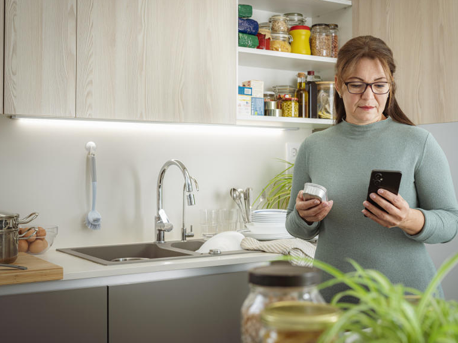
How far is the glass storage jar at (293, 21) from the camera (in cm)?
283.0
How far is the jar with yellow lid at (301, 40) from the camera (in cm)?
278.3
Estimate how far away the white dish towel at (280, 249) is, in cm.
213.5
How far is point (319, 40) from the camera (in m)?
2.81
